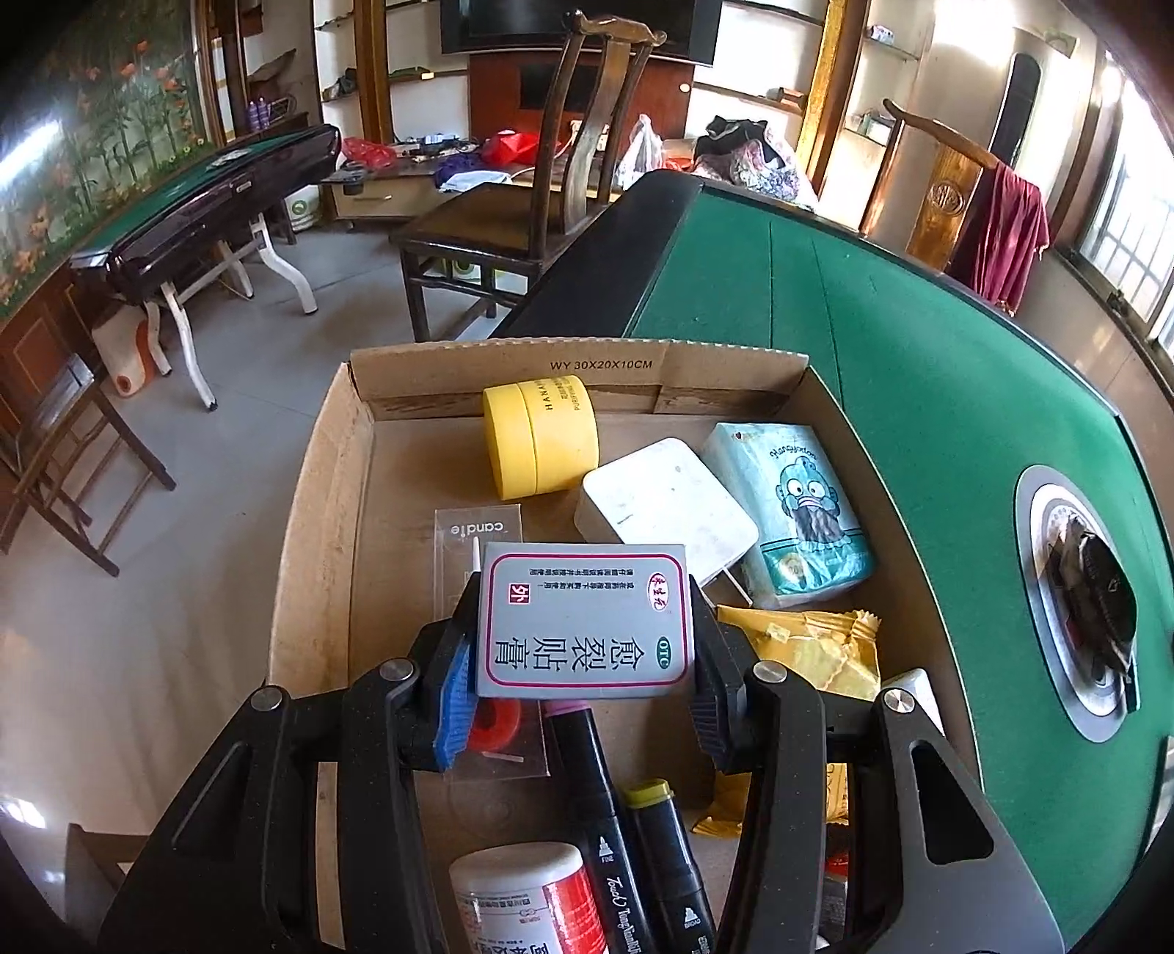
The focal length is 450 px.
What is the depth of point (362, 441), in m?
0.16
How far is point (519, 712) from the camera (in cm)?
11.2
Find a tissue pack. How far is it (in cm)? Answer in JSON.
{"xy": [797, 507], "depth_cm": 15.2}
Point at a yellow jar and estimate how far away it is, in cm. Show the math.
Location: (540, 434)
Endpoints: (531, 379), (551, 492)
Apparent span = √((551 - 531)² + (492 - 379)²) = 115 px
Real span ≈ 3.8 cm
Distance = focal length × real span / apparent span = 450 × 3.8 / 115 = 14.9 cm
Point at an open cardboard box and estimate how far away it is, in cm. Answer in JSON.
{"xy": [323, 529], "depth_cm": 12.8}
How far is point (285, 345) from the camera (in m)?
1.40
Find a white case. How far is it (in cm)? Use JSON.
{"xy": [665, 507], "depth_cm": 14.2}
